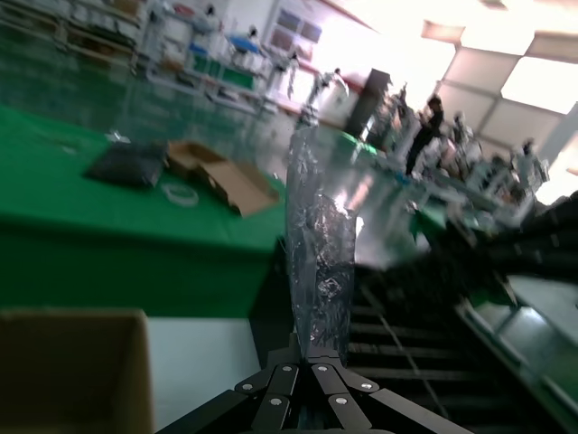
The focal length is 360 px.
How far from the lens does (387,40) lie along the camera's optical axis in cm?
790.5

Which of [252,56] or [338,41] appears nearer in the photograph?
[252,56]

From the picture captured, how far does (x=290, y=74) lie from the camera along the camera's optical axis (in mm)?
7724

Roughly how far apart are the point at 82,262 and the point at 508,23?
28.883ft

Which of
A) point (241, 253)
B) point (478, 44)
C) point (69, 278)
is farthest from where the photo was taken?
point (478, 44)

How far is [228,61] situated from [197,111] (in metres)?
1.791

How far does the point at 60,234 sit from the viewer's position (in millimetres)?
702

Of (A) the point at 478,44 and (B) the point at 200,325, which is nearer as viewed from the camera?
(B) the point at 200,325

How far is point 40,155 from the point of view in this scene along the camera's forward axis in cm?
89.2

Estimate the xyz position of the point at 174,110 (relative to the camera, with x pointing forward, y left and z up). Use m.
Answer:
(5.126, 1.624, 1.517)

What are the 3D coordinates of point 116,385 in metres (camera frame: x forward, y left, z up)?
(0.361, 0.176, -0.175)

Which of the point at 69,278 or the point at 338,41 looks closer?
the point at 69,278

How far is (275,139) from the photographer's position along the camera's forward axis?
587.1cm

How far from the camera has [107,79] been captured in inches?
205.20

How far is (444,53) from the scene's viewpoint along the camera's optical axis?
7.899 meters

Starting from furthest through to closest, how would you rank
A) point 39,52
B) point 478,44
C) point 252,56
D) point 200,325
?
1. point 478,44
2. point 252,56
3. point 39,52
4. point 200,325

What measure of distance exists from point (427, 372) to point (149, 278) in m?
0.619

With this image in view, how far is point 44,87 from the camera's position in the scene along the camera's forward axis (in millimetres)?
3915

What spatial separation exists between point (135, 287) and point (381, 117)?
8003 mm

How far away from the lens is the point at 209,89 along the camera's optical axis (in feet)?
22.275

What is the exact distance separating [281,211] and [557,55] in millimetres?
7438

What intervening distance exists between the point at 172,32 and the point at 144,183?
6480mm

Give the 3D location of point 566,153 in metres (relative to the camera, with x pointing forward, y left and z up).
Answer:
(4.885, -3.905, 0.866)
